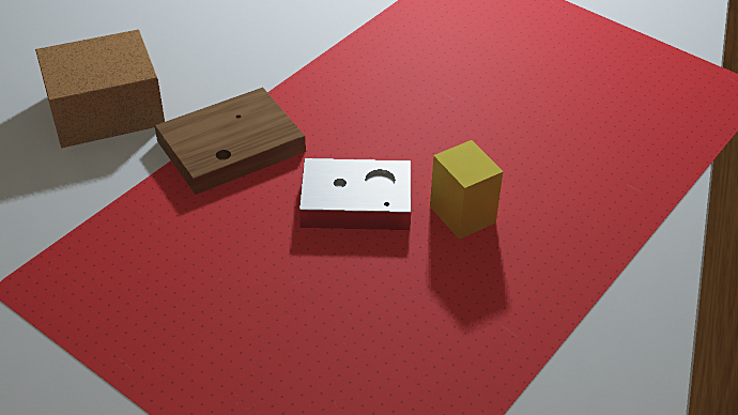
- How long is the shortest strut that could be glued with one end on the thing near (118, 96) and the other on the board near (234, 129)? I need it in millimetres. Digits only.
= 16
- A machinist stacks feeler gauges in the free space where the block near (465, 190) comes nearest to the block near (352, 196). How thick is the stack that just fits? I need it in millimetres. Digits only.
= 16
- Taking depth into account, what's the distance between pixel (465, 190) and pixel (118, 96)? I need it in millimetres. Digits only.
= 309
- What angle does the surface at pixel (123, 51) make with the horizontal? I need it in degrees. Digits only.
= 0
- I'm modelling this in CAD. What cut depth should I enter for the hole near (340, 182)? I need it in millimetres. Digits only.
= 4
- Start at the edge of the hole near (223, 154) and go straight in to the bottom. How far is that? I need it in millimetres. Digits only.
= 9
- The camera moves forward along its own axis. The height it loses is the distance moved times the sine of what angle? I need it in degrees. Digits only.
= 45
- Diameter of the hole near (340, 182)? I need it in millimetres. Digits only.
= 11
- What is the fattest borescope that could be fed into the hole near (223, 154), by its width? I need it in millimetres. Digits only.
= 13
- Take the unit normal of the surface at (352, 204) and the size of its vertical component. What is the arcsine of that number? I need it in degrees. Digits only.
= 89
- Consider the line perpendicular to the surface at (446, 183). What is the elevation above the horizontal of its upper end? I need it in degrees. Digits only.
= 0
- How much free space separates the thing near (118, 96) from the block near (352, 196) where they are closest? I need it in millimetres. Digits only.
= 140
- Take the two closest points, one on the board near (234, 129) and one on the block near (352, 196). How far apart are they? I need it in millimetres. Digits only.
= 27
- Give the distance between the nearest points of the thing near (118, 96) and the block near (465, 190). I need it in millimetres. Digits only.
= 248
